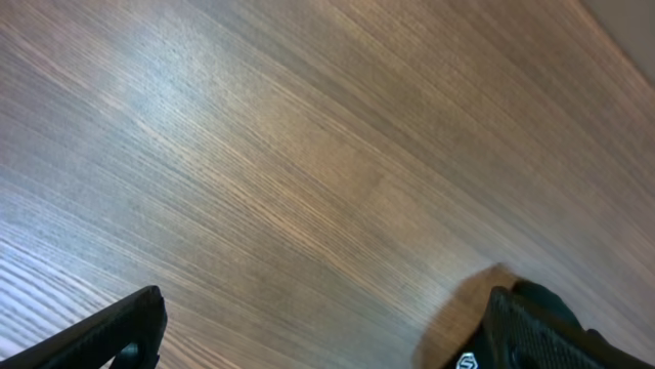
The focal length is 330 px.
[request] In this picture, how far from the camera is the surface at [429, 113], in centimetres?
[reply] It's roughly 32.5 cm from the lens.
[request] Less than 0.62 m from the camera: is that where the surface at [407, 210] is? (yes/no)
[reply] Yes
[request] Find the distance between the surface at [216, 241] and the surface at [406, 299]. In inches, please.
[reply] Close to 7.7 in.
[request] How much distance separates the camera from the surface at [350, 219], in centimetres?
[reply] 31.6 cm.
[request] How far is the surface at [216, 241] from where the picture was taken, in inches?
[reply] Around 11.4 in.
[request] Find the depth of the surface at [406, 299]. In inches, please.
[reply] About 13.2 in from the camera.
